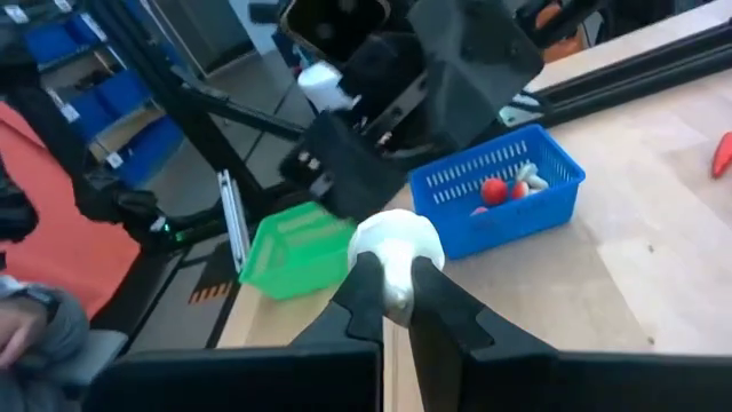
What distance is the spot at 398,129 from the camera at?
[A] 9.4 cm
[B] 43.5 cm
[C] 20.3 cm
C
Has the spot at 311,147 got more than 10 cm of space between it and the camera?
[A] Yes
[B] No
A
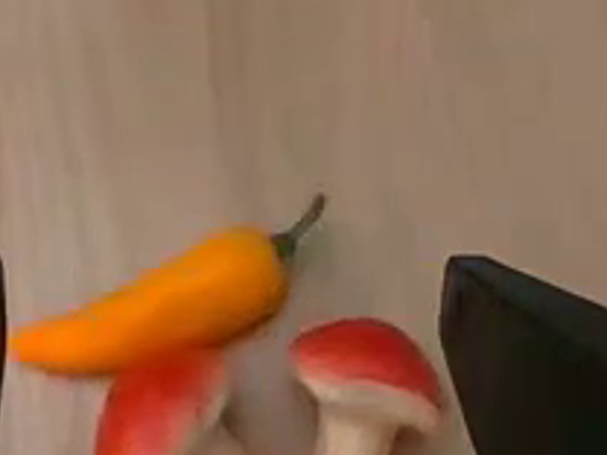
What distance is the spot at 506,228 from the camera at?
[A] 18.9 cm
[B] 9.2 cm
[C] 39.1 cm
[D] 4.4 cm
A
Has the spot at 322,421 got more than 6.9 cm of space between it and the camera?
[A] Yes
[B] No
A
